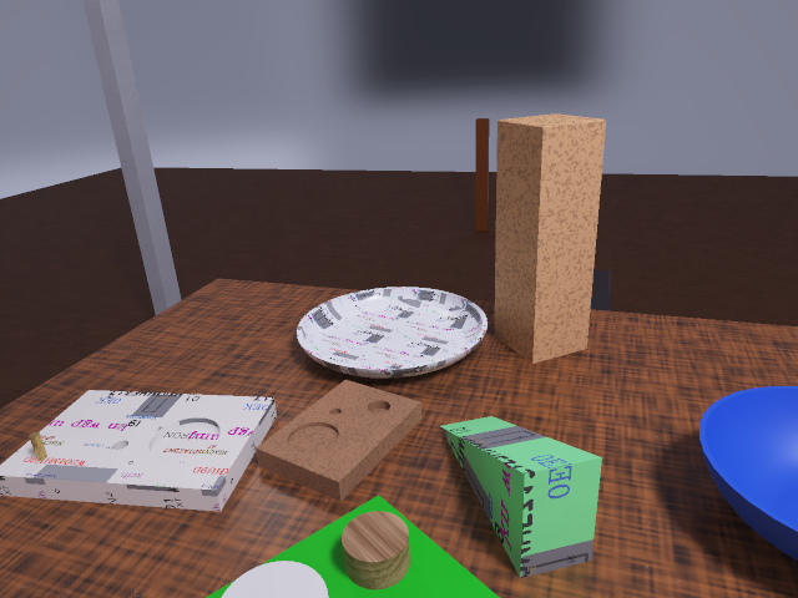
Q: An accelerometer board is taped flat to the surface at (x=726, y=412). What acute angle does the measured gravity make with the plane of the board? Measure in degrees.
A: 18 degrees.
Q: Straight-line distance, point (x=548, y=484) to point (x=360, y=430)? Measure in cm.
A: 15.5 cm.
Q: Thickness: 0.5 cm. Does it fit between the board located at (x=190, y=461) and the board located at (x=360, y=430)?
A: Yep.
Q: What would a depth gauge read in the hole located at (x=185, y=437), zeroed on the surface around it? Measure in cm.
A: 0.5 cm.
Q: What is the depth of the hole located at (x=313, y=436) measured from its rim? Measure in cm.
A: 0.4 cm.
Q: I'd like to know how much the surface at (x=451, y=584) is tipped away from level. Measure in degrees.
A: 0 degrees.
